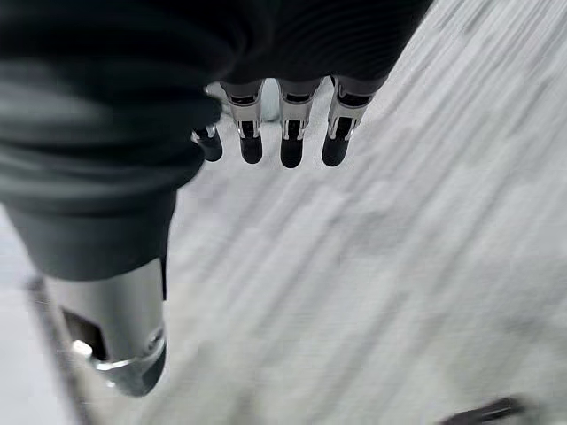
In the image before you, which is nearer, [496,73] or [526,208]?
[526,208]

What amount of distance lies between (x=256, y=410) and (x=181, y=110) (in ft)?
2.311

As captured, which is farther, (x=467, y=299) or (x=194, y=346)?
(x=194, y=346)

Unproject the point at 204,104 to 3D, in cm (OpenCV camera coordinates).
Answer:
(-1.5, -2.8, 6.5)

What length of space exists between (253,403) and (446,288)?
471 mm

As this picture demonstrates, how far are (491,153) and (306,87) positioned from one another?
0.644 metres

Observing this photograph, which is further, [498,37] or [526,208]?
[498,37]

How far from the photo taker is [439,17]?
76.6 cm

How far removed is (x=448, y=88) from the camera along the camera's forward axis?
26.77 inches

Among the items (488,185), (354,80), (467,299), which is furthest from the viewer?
(488,185)

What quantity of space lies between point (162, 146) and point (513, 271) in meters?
0.640

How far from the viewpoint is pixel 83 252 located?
6.1 cm

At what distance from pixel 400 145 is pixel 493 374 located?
0.491 meters

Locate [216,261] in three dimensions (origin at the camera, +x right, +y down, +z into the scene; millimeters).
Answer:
(-152, 101, 793)

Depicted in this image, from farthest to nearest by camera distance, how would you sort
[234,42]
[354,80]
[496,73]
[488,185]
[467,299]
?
[496,73]
[488,185]
[467,299]
[354,80]
[234,42]

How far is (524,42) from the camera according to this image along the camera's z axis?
2.119 feet

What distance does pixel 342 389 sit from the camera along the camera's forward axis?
0.557 metres

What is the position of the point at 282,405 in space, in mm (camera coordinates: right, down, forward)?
(25, 381, 597)

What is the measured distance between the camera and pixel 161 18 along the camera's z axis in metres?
0.048

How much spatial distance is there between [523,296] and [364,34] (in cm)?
60.8

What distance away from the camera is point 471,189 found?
0.575 meters

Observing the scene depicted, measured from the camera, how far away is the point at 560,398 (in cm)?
42.1

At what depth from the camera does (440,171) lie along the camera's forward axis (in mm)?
614
